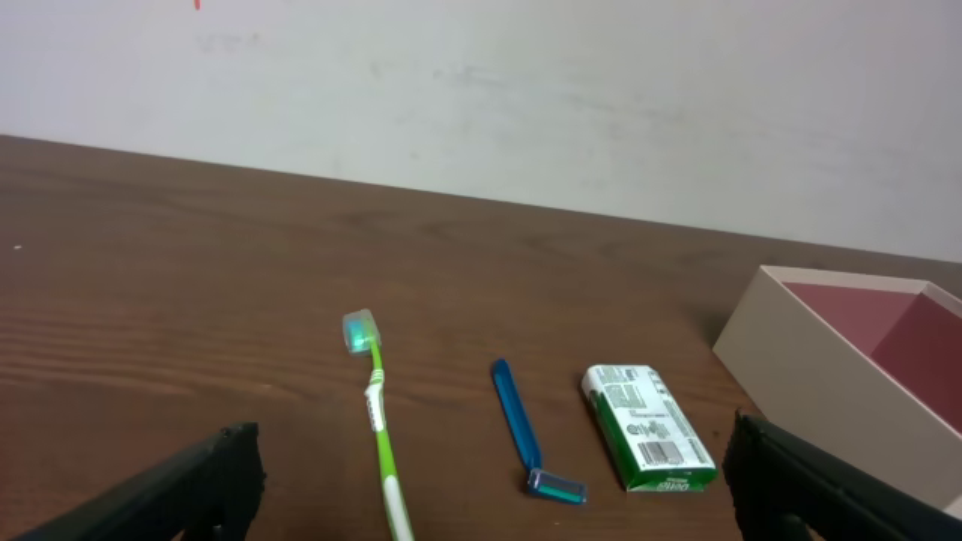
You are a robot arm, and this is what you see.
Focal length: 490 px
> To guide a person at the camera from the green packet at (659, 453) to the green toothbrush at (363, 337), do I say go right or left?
left
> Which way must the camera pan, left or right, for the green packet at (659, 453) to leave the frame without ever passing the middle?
left
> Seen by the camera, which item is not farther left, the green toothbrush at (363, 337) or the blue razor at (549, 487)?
the blue razor
